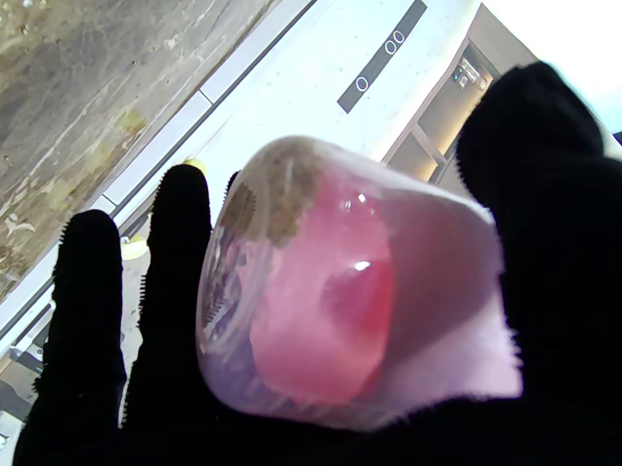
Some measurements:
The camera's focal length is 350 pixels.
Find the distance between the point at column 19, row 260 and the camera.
0.321 meters
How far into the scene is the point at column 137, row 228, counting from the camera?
0.504 meters
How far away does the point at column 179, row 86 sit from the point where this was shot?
0.407 meters
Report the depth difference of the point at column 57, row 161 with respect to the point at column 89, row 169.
-0.076 meters
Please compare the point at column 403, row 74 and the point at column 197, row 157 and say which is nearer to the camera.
the point at column 197, row 157
